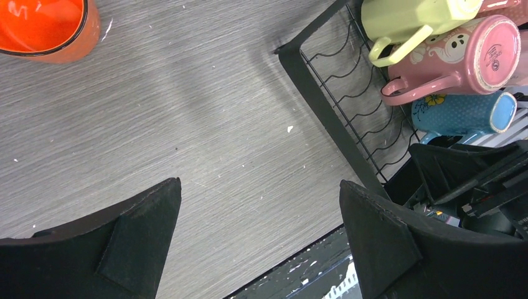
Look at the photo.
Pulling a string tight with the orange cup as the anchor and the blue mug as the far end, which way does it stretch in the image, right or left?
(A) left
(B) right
B
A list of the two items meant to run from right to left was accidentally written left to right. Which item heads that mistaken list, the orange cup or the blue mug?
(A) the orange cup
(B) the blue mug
A
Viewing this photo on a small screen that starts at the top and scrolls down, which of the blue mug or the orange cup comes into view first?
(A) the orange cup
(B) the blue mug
A
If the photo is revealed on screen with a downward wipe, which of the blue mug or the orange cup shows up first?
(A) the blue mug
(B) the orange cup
B
